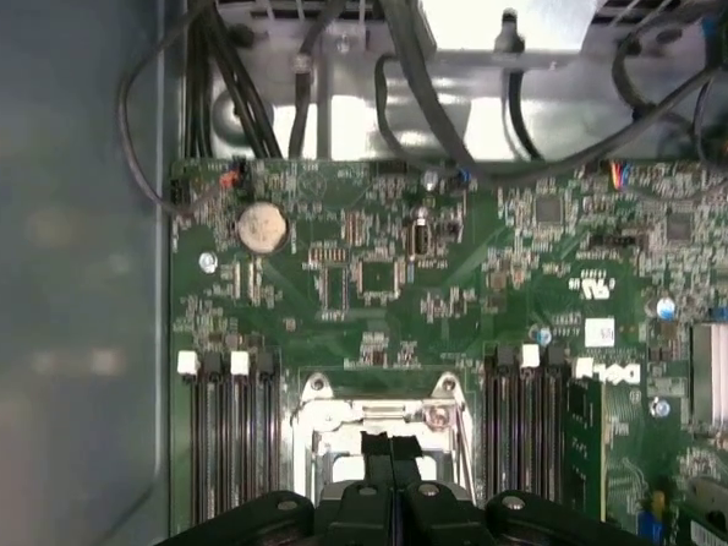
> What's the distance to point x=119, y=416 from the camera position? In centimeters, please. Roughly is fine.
17cm
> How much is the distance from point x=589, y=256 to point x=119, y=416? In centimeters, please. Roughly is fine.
20cm
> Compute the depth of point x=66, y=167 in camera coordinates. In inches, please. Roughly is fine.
5in
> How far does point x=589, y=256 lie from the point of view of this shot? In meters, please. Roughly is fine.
0.21m
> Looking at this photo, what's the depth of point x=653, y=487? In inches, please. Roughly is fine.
8in
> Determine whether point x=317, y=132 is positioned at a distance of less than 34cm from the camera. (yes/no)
yes
